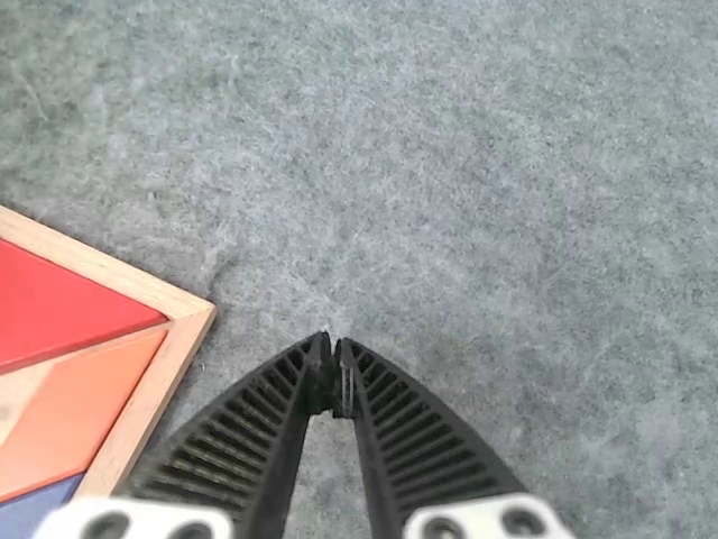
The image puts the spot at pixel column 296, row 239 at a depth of 0.197 metres.
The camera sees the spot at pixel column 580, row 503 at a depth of 0.184 metres.
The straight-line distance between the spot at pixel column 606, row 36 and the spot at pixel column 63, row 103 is 0.258 metres.
